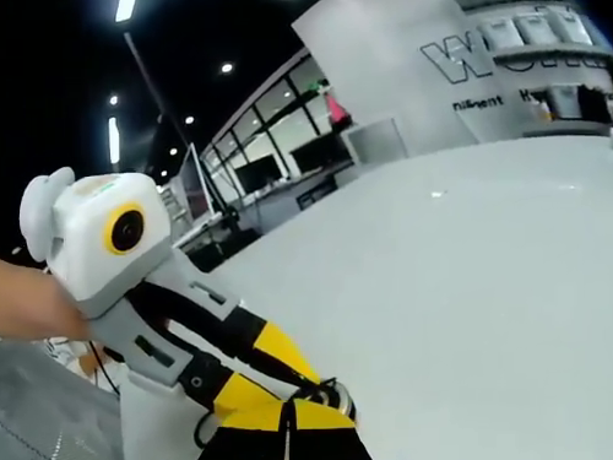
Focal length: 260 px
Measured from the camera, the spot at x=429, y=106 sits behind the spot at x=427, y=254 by 170.3 cm.
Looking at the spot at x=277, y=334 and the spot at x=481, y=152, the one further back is the spot at x=481, y=152.
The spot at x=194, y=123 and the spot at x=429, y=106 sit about 340.4 cm from each other.
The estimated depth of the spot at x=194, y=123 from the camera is 369.6 cm.
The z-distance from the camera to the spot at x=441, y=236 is 29.2 cm.
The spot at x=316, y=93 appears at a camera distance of 318.5 cm.
